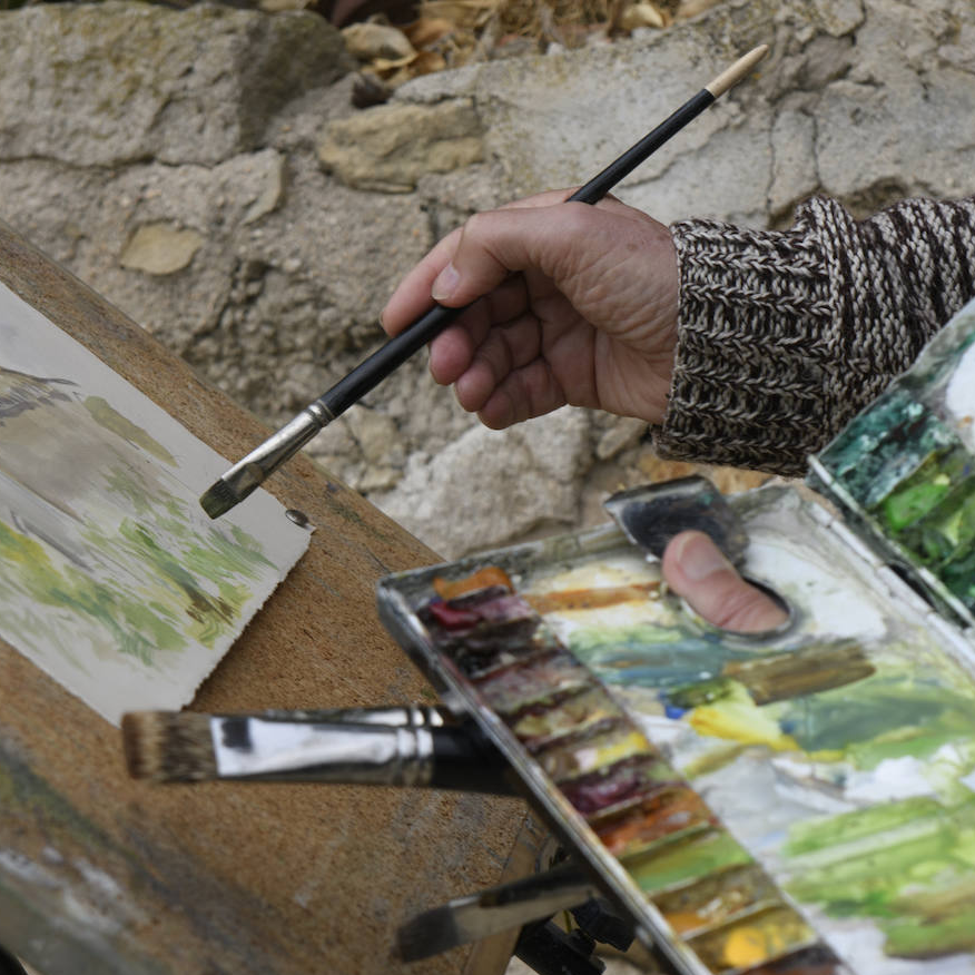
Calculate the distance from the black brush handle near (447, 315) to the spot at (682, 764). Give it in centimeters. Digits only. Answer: 20.3
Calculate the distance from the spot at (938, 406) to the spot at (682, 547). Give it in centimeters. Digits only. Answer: 7.1
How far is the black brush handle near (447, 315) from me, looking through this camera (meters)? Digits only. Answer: 0.515
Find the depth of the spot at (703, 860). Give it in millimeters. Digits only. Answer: 333
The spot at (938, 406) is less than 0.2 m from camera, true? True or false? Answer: False
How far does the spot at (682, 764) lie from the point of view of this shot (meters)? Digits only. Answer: 0.347
